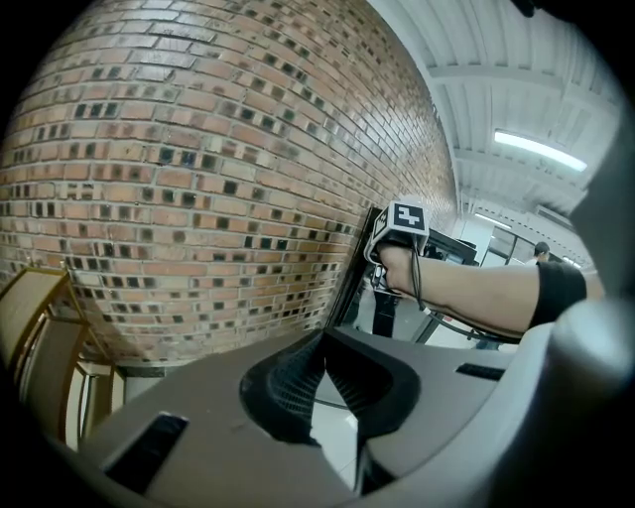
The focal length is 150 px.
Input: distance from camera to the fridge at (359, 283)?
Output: 46.0 cm.
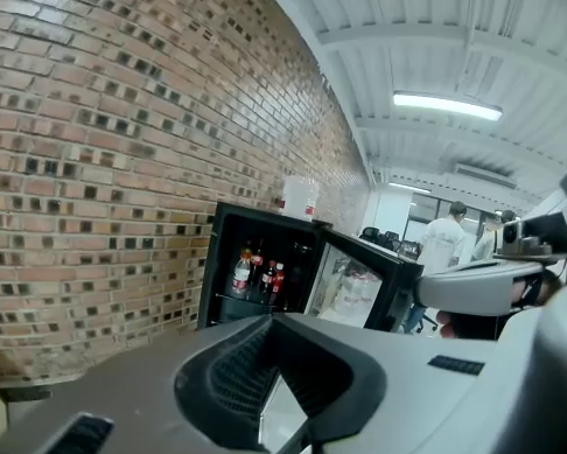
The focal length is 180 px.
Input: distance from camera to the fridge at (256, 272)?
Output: 80.6 cm.
